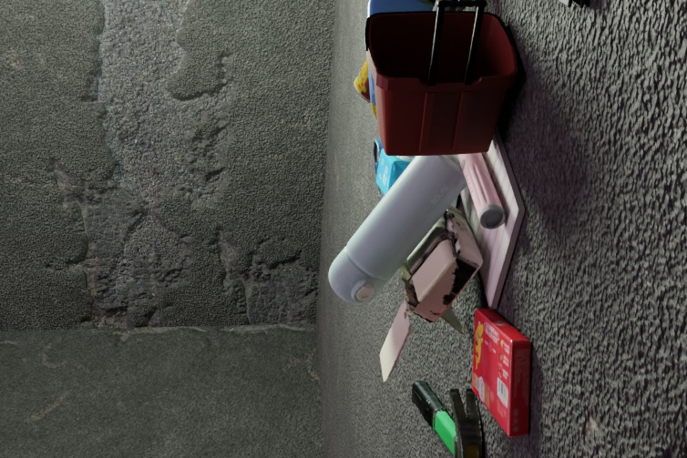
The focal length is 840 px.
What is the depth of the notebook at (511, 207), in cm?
90.8
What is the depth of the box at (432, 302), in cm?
95.0
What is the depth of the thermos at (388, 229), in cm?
94.9
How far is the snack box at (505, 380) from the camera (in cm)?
82.0
